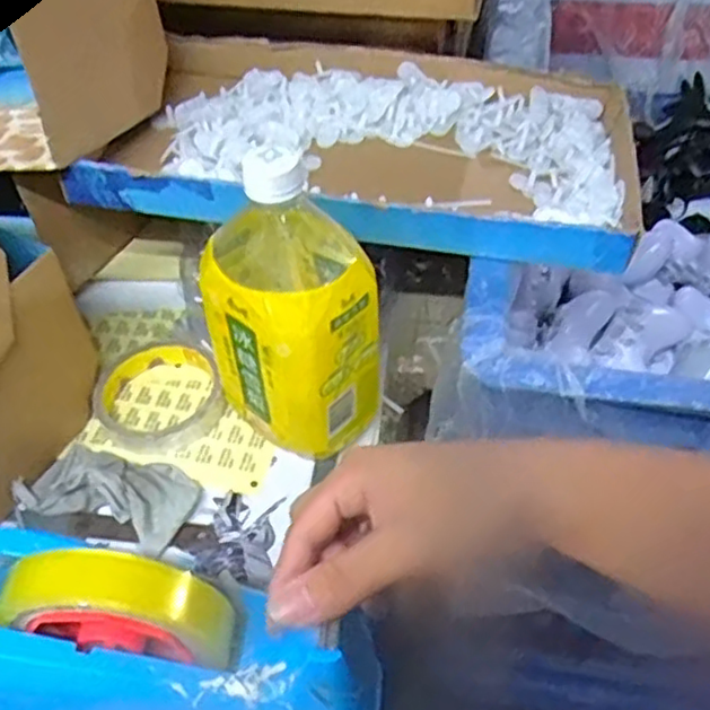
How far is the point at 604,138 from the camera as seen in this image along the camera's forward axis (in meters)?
0.556

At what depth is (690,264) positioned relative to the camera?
0.762m

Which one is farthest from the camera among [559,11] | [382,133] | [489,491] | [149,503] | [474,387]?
[559,11]

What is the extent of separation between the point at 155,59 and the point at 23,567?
0.378m

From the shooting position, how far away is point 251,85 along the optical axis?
582 mm

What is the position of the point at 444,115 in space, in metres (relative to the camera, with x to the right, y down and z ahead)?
(0.068, -0.184, 0.581)

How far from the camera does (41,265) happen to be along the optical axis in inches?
17.47

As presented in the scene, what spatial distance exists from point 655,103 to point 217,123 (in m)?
0.774

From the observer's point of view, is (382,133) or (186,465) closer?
(186,465)

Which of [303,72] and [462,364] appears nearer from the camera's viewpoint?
[462,364]

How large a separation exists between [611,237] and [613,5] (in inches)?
28.89

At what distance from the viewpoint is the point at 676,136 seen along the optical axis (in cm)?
106.1

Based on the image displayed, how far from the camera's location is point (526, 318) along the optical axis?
72.3cm

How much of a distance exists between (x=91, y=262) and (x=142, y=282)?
0.043 m

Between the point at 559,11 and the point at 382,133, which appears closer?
the point at 382,133

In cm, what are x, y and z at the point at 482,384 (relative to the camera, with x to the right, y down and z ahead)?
(7.0, 1.6, 41.5)

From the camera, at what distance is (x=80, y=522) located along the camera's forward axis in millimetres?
470

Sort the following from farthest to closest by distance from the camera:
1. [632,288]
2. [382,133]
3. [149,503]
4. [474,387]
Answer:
[632,288] > [382,133] > [149,503] > [474,387]

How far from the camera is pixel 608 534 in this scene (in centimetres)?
34.2

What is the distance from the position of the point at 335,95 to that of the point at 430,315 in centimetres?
18.3

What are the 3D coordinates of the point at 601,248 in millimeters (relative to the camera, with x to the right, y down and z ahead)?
(149, -64, 458)

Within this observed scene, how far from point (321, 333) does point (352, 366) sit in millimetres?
45

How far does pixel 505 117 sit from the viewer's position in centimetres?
57.6
